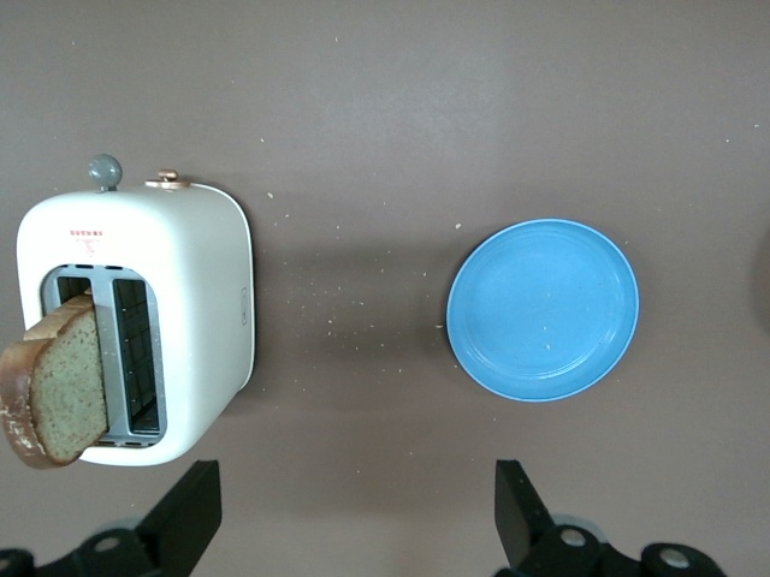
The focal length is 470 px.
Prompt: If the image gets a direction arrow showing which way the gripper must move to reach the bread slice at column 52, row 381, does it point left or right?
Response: left

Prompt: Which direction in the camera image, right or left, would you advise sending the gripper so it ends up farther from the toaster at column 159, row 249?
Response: right

